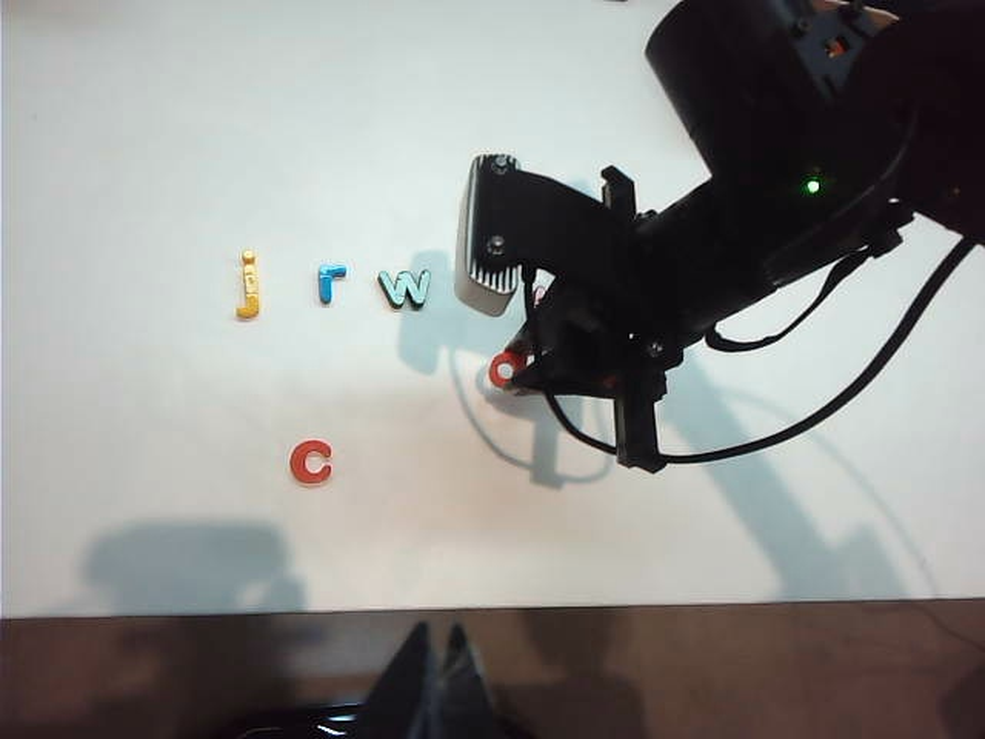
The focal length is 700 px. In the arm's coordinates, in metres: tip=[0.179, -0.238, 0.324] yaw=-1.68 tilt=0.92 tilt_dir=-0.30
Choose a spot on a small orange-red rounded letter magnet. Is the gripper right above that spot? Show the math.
Small orange-red rounded letter magnet: at (302, 473)
Going straight down, the gripper lands at: (312, 651)
Error right in the picture ≈ -0.029 m
Error up in the picture ≈ 0.092 m
Picture right, in the arm's axes = (cos(yaw), sin(yaw)) = (cos(-1.68), sin(-1.68)) = (-0.109, -0.994)
Picture up, in the arm's axes = (-sin(yaw), cos(yaw)) = (0.994, -0.109)
Move = error right * picture right + error up * picture up = -0.029 * (-0.109, -0.994) + 0.092 * (0.994, -0.109) = (0.095, 0.019) m
New position = tip + move = (0.179, -0.238) + (0.095, 0.019) = (0.274, -0.219) m
Distance to move = sqrt(0.095^2 + 0.019^2) = 0.097 m
Lined up (within 0.02 m)? 0.097 >= 0.02, so no
